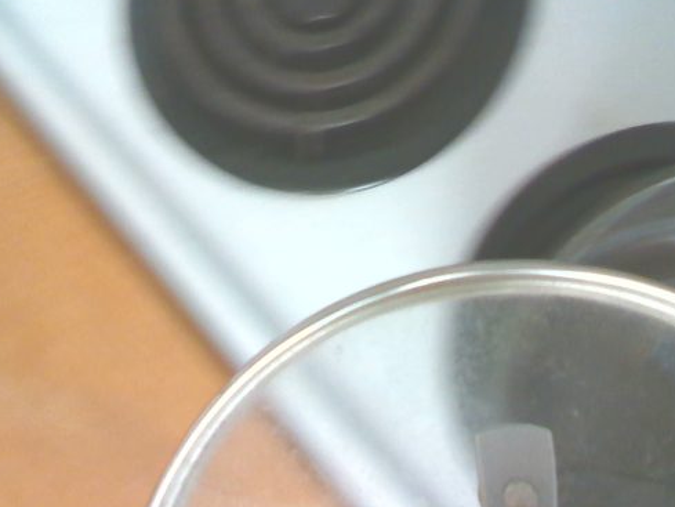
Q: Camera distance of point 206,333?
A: 35.1 cm
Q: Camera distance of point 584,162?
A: 35.3 cm
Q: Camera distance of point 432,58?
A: 36.1 cm
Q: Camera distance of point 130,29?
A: 37.2 cm
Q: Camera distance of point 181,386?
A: 34.6 cm
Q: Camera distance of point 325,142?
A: 36.3 cm
